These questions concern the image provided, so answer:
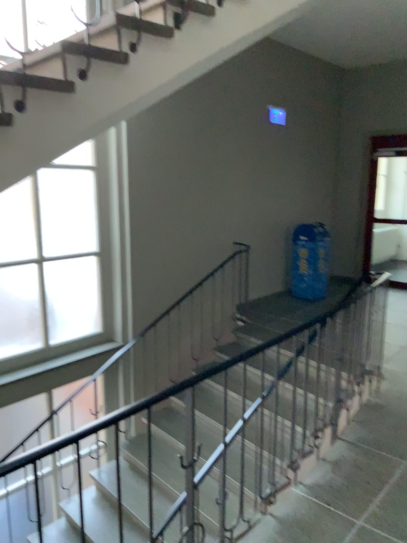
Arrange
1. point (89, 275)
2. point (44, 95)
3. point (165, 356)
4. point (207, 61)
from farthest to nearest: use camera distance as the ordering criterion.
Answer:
1. point (165, 356)
2. point (89, 275)
3. point (207, 61)
4. point (44, 95)

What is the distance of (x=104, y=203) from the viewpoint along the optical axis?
4.57m

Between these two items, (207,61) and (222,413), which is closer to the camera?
(207,61)

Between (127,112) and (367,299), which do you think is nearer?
(127,112)

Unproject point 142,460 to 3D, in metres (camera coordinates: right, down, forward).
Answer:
(-0.56, 1.81, 4.19)

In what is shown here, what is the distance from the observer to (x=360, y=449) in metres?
2.85

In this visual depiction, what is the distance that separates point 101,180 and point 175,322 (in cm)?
167

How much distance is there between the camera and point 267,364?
4.60 meters

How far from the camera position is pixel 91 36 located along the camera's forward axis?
2.04 meters

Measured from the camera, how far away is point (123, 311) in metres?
4.79

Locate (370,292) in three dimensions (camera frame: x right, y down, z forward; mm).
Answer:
(1341, 217, 3596)

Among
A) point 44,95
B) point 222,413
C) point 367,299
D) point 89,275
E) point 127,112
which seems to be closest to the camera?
point 44,95

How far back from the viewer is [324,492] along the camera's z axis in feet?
8.07

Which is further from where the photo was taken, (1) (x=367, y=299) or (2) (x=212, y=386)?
(2) (x=212, y=386)

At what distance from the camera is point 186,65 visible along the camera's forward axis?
247 centimetres

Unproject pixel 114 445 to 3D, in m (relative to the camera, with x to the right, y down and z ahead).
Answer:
(-0.85, 1.74, 4.37)

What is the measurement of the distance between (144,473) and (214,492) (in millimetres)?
826

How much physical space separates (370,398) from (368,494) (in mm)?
1232

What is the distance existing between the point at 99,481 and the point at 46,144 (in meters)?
3.41

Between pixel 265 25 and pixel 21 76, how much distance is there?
1.44m

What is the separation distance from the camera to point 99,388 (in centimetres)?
461

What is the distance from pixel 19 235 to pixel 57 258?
1.42 feet

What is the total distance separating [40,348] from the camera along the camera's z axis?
14.0ft
